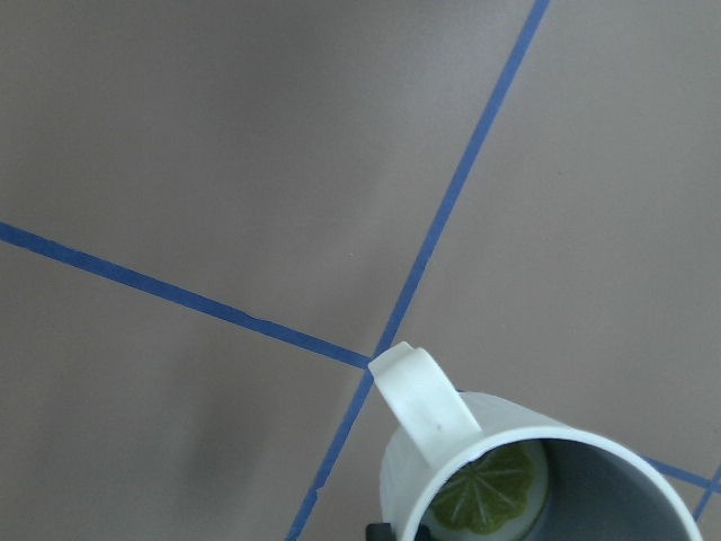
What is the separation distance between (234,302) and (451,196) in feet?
0.54

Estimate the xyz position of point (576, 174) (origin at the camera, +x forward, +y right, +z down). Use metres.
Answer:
(0.393, 0.161, -0.075)

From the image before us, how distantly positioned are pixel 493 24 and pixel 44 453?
15.76 inches

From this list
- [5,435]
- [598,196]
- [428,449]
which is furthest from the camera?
[598,196]

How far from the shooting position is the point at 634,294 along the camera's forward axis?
1.421ft

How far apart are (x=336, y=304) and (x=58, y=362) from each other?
17.5cm

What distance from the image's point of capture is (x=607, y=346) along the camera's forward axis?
436 mm

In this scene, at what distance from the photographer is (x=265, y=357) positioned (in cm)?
35.3

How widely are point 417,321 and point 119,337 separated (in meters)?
0.20

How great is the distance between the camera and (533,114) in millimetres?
373

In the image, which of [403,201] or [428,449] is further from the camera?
[403,201]

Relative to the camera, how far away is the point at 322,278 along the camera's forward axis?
1.161 feet

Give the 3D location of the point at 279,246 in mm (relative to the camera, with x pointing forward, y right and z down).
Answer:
(341, -53, -18)

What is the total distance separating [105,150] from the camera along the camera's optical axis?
0.30m

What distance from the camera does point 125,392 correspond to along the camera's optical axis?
1.088 ft

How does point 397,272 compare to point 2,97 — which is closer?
point 2,97

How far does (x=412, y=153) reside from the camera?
1.160 ft

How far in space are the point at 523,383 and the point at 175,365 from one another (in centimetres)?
26.4

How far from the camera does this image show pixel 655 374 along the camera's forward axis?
45.8 centimetres

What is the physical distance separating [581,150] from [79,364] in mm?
374

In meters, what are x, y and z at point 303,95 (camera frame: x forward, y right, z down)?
(0.326, -0.036, -0.111)

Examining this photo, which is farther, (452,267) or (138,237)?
(452,267)

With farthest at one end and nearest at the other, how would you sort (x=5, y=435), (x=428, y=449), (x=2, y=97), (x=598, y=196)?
(x=598, y=196), (x=5, y=435), (x=2, y=97), (x=428, y=449)
